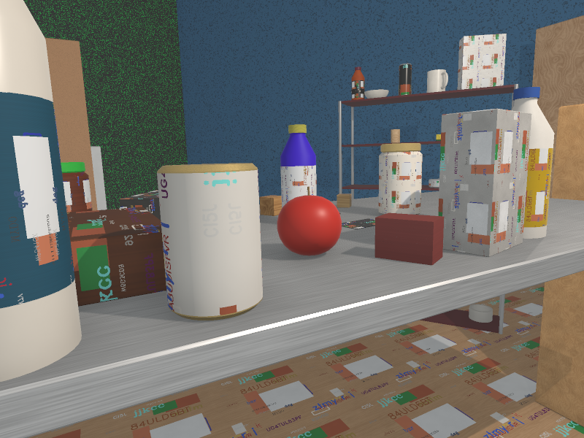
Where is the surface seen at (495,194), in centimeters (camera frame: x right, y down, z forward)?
(21.8, -2.6, 41.0)

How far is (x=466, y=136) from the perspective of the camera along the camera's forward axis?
1.378 ft

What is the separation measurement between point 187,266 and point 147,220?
15.1 cm

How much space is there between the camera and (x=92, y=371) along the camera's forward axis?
8.40 inches

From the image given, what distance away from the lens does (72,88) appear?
229.6cm

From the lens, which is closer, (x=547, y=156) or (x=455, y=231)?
(x=455, y=231)

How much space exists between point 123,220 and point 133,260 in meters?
0.087

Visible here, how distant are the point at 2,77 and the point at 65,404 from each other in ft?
0.571

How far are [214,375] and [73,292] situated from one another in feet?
0.339

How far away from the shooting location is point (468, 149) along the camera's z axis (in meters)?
0.420

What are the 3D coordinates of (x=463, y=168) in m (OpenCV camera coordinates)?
(0.191, -0.056, 0.426)

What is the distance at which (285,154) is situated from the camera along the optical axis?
0.628 meters

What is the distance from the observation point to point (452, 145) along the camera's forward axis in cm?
43.3

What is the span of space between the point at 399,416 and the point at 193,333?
1060 millimetres

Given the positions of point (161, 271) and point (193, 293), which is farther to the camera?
point (161, 271)

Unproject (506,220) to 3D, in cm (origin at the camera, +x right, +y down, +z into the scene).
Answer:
(24.4, 0.2, 43.7)

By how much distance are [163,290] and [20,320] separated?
0.444ft

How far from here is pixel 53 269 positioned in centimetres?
22.0

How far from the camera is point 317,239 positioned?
0.414 meters

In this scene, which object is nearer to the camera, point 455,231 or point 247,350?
point 247,350

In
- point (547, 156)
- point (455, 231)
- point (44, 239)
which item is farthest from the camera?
point (547, 156)

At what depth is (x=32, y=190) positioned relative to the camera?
207mm

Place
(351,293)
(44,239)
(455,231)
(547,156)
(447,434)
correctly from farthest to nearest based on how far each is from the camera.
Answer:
(447,434)
(547,156)
(455,231)
(351,293)
(44,239)
